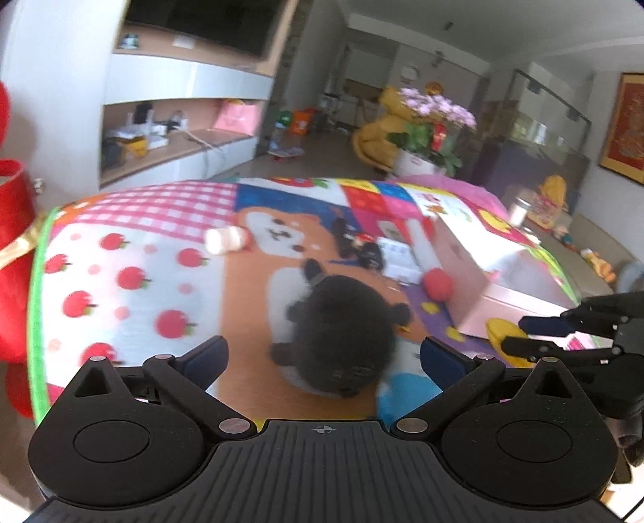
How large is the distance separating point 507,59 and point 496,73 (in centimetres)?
41.3

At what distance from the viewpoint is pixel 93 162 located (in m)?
0.820

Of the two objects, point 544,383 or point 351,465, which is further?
point 544,383

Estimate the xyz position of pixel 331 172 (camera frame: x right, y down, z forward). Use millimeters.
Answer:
(79, -864, 2714)

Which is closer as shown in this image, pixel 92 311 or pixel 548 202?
pixel 92 311

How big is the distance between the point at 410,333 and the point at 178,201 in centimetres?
32.4

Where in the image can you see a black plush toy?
[343, 334]

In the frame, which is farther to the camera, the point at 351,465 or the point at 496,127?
the point at 496,127

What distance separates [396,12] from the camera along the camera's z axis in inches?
141.77

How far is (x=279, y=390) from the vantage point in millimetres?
191

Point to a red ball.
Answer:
[438,284]

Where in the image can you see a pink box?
(494, 272)

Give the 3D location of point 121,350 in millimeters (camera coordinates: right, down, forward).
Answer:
(-139, 59, 169)

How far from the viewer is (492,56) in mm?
3614

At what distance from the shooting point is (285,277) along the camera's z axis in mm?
303

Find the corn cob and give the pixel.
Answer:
(500, 332)

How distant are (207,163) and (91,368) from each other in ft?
6.095

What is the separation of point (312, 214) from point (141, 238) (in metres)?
0.255

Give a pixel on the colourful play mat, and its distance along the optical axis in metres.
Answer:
[132,282], 0.222 metres

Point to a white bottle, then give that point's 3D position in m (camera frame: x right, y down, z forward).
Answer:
(226, 240), at (-0.097, -0.025, 0.292)

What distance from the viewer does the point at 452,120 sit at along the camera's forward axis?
1.194 metres

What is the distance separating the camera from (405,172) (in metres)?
1.339

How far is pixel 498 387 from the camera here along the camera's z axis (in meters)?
0.081
